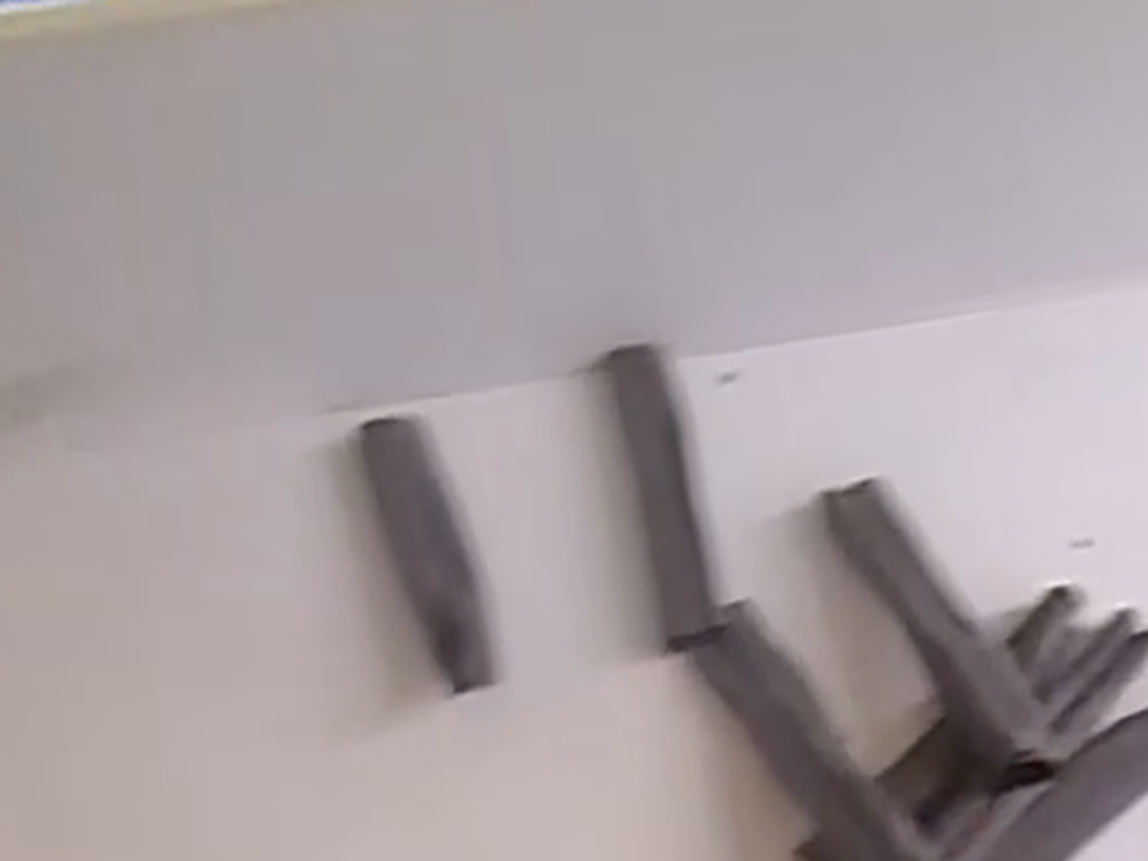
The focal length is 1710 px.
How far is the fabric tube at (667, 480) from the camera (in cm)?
85.4
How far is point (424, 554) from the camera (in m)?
0.801
